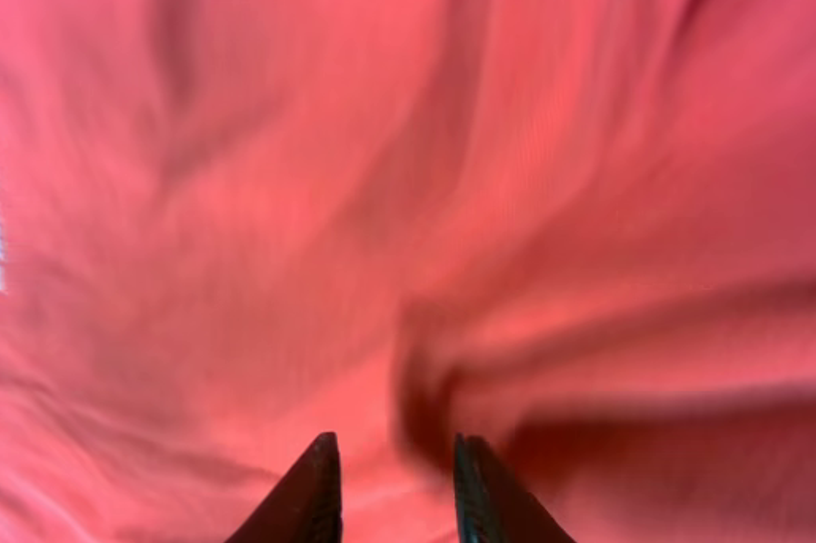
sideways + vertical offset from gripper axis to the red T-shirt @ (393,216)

Left by 0.5 centimetres and up by 2.4 centimetres

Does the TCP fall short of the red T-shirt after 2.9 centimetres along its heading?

Yes

